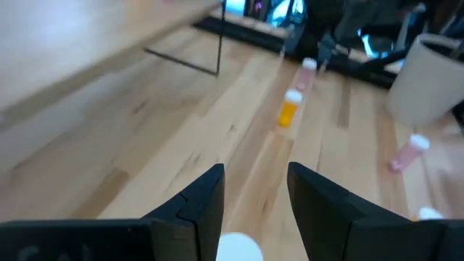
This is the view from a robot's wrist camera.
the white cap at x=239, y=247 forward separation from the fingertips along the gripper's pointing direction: 5.2 centimetres.
